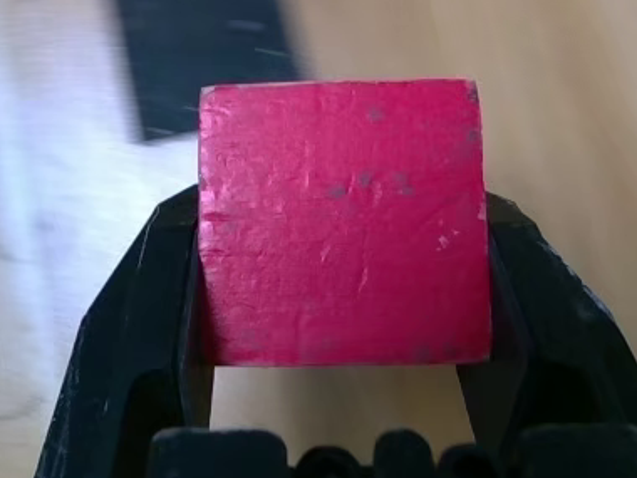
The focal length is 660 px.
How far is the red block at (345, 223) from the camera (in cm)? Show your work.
Real span ~ 4.0 cm
Endpoints: (198, 227), (484, 221)
Apparent span = sqrt((484 - 198)**2 + (227 - 221)**2) = 286 px
Distance = focal length * real span / apparent span = 660 * 4.0 / 286 = 9.2 cm
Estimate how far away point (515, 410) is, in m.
0.08
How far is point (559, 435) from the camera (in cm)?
6.2
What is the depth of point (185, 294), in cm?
8.8
